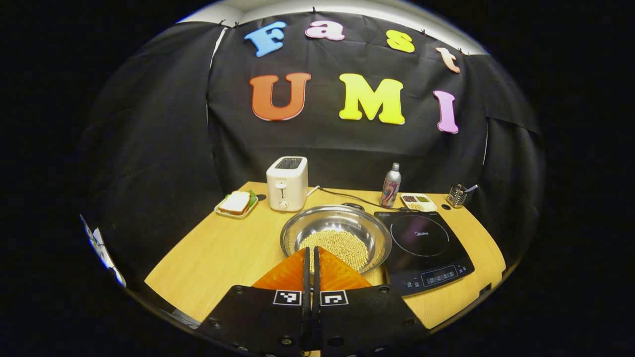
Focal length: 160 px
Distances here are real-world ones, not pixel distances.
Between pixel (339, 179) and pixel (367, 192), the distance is 179 mm.
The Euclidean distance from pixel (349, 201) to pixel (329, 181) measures 231 mm.
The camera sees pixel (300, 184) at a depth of 495 mm.
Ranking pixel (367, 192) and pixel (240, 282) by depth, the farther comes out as pixel (367, 192).
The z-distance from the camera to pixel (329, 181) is 794 mm.
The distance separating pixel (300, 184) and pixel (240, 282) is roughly 364 mm.
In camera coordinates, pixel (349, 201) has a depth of 590 mm.
